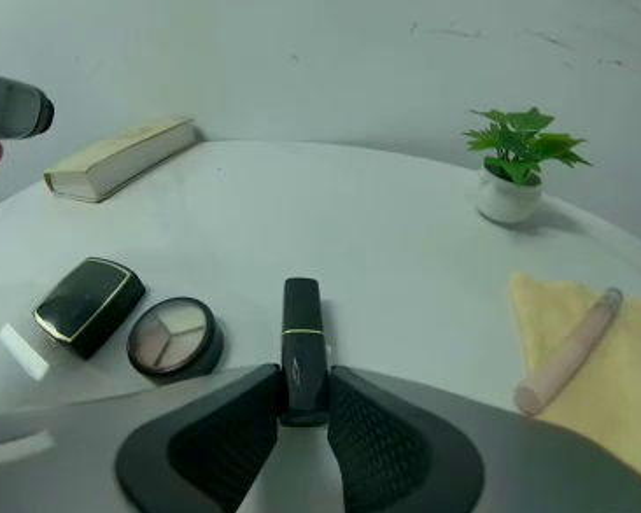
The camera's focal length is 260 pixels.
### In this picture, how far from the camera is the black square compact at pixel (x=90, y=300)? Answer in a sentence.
In this image, the depth of the black square compact at pixel (x=90, y=300) is roughly 13.5 cm.

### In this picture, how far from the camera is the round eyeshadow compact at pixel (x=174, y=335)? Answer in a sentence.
In this image, the depth of the round eyeshadow compact at pixel (x=174, y=335) is roughly 12.6 cm.

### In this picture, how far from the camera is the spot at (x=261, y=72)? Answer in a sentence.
In this image, the depth of the spot at (x=261, y=72) is roughly 33.4 cm.

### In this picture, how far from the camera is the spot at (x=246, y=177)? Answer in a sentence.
In this image, the depth of the spot at (x=246, y=177) is roughly 29.9 cm.

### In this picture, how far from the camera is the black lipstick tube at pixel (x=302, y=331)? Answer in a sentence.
In this image, the depth of the black lipstick tube at pixel (x=302, y=331) is roughly 12.3 cm.

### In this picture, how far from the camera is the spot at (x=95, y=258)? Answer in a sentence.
In this image, the depth of the spot at (x=95, y=258) is roughly 16.6 cm.

